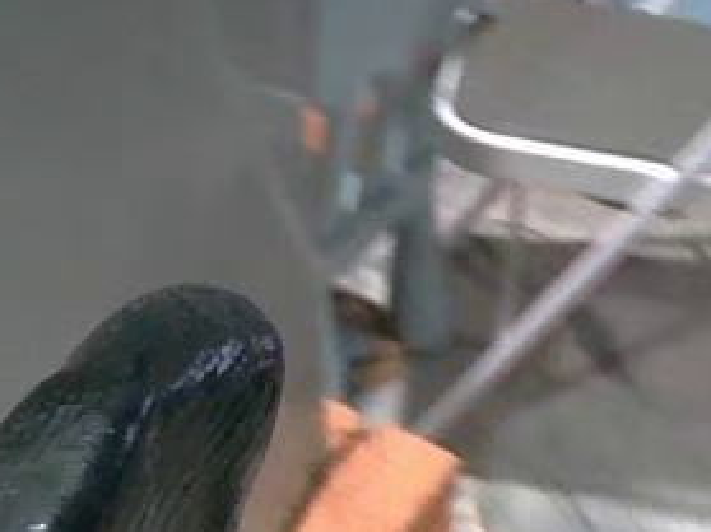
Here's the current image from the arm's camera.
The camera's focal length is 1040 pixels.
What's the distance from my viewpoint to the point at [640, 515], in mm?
1053 mm.
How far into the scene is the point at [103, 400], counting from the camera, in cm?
7.6 cm.
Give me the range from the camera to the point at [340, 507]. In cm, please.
84.4 cm.
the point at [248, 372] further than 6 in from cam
Nope.
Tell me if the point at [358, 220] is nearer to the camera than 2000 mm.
Yep.
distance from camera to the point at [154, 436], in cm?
7.6 cm.
